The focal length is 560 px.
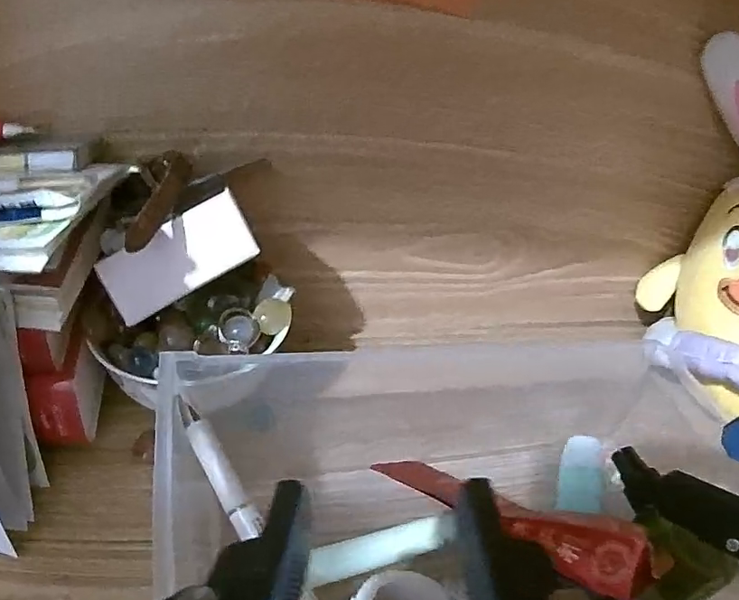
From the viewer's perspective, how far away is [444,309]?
0.386 metres

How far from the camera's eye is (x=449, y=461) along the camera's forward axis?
0.946 ft

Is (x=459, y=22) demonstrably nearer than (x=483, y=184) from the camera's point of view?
Yes

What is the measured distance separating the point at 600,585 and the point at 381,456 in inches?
5.10

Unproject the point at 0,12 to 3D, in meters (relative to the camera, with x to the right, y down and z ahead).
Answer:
(-0.193, -0.157, 0.215)

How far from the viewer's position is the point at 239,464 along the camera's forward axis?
0.825ft

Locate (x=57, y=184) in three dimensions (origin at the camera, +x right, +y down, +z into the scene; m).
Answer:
(-0.121, -0.047, 0.189)

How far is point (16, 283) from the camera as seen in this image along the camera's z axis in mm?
195

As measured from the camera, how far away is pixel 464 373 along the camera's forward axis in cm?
25.3

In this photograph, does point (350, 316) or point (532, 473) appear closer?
point (532, 473)

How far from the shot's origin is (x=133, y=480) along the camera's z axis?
247 mm

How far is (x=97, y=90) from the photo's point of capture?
256mm

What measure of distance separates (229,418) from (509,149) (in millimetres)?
230

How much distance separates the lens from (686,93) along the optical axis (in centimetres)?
32.7

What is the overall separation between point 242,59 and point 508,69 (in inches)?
5.93

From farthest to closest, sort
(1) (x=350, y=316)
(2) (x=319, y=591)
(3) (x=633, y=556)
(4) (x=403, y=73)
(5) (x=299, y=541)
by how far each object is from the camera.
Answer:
1. (1) (x=350, y=316)
2. (4) (x=403, y=73)
3. (2) (x=319, y=591)
4. (3) (x=633, y=556)
5. (5) (x=299, y=541)

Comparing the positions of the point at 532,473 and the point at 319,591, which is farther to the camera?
the point at 532,473

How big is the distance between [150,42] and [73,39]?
0.043 meters

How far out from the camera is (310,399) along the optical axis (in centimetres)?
23.9

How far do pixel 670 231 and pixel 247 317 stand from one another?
0.329 meters

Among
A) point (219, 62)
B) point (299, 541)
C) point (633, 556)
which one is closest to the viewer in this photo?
point (299, 541)

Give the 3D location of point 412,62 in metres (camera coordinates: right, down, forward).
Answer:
(0.023, -0.133, 0.290)

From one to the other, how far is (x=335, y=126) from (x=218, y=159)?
6.8 cm
